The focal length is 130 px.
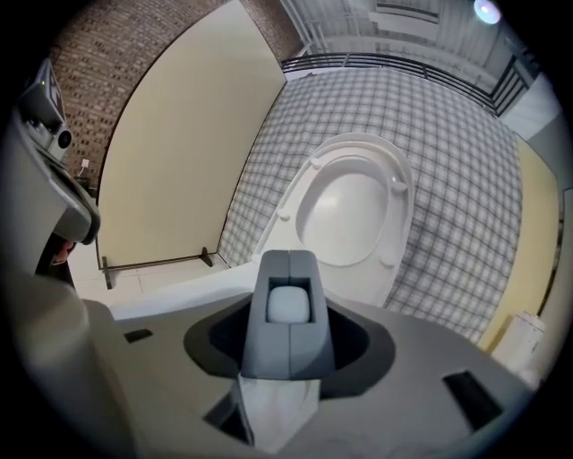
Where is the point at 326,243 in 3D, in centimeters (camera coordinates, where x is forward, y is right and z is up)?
(38.2, 11.0, -4.8)

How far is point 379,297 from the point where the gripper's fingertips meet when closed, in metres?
0.297

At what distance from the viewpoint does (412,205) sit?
278mm

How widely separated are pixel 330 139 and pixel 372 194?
0.803 ft

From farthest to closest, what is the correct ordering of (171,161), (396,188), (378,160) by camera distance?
1. (171,161)
2. (378,160)
3. (396,188)

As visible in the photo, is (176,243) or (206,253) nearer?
(176,243)

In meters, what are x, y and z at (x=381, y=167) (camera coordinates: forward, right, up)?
(0.315, 0.261, 0.167)

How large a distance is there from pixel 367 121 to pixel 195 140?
38.51 inches

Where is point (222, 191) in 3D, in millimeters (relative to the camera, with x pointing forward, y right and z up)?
(953, -503, 271)

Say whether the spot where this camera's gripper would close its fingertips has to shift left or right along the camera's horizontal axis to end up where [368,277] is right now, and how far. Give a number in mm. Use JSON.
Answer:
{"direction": "right", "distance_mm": 201}

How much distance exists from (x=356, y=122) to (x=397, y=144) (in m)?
0.243

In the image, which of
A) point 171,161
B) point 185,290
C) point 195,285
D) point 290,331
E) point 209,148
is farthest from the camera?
point 209,148

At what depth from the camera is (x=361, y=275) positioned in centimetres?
29.5

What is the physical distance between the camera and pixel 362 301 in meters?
0.284

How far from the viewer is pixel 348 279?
30.5cm

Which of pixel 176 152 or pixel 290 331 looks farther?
pixel 176 152

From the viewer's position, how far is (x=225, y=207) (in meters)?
1.028

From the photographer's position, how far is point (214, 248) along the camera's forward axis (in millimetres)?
1073

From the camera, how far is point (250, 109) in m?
0.817

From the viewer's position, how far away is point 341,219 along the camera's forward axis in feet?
1.259

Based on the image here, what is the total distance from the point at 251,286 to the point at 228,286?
0.183 ft

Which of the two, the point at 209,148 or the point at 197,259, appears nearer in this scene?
the point at 209,148

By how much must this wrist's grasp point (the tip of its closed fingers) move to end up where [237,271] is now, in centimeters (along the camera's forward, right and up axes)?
(23.4, -12.9, -6.6)

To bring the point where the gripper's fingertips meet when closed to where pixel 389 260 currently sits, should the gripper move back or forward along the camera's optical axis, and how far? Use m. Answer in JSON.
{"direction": "forward", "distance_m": 0.164}

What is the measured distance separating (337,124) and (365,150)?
1.450 ft

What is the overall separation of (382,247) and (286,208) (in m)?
0.284

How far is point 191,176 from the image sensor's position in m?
0.715
